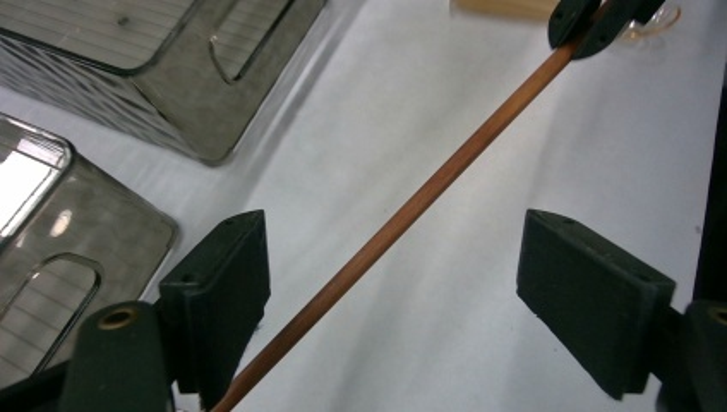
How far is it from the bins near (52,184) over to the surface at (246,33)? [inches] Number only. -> 4.4
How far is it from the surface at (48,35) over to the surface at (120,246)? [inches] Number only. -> 8.1
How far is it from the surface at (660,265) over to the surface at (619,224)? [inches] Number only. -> 1.0
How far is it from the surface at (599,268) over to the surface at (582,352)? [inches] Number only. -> 0.8
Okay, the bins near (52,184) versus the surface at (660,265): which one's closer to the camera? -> bins near (52,184)
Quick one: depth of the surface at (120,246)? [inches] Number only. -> 6.3
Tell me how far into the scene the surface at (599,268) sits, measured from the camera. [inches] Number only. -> 2.8
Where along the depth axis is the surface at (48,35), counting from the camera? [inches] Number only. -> 10.3
